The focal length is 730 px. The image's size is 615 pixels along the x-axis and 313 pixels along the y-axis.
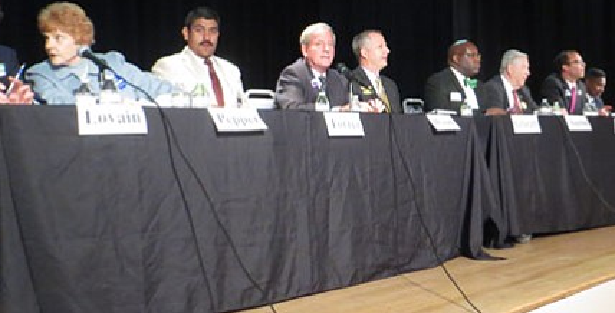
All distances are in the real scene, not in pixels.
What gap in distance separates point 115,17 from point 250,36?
1.30 metres

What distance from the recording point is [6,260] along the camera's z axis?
1527mm

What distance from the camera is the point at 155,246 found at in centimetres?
175

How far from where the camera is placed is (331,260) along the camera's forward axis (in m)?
2.15

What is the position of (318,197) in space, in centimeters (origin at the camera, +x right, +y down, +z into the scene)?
(3, 12, 211)

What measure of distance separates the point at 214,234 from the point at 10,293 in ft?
1.63

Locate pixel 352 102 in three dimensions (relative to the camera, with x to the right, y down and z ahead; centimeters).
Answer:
(17, -20, 272)

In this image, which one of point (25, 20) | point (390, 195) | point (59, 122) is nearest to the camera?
point (59, 122)

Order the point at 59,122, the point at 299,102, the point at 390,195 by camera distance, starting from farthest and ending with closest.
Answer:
the point at 299,102 → the point at 390,195 → the point at 59,122

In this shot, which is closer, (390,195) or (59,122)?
(59,122)

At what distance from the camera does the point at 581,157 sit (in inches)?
126

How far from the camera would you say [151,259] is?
5.71ft

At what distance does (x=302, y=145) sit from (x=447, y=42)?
16.7ft

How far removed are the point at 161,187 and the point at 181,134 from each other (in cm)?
14

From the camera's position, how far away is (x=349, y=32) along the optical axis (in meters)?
6.77

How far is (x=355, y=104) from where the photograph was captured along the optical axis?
8.94ft

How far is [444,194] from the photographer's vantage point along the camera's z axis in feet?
8.34

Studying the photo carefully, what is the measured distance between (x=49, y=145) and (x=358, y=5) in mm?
5609

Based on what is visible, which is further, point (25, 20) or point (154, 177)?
point (25, 20)

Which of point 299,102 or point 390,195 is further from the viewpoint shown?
point 299,102

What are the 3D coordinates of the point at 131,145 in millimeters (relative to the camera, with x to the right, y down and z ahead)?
(-404, -26, 1716)

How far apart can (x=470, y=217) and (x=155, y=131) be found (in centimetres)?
134

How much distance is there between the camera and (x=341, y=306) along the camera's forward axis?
1.97 m
